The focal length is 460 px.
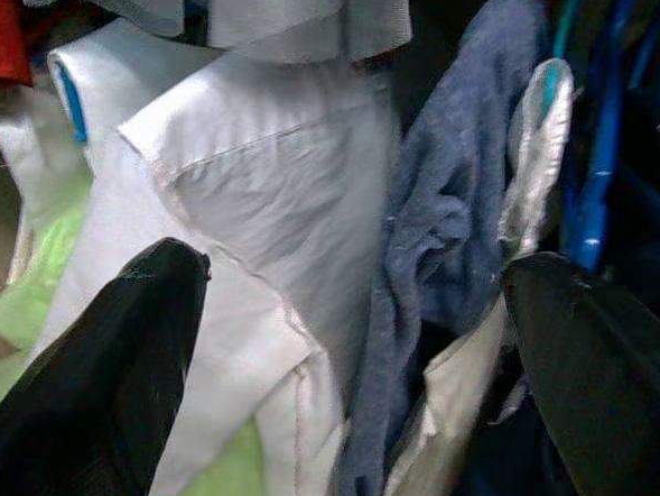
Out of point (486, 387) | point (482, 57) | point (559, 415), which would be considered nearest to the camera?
point (559, 415)

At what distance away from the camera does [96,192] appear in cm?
21.8

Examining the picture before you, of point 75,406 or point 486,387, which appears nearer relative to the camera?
point 75,406

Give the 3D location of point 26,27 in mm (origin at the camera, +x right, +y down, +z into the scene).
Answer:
(-151, -109, 220)

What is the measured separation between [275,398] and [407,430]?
0.347 ft

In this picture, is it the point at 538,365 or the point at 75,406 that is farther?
the point at 538,365

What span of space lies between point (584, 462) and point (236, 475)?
265mm

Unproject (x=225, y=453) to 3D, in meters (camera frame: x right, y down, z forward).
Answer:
(-0.066, 0.129, 0.284)

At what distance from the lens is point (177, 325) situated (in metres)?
0.080

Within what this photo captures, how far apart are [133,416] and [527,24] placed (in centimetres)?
21.5

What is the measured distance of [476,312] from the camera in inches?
10.36

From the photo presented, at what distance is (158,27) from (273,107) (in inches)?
2.99

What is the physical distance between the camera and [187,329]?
0.287 feet

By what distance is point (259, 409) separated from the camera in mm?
276

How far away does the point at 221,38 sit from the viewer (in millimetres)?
202

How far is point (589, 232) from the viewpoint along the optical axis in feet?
0.612

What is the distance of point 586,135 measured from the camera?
0.704 feet

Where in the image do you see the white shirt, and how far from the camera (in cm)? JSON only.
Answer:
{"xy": [265, 204], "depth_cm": 28.0}
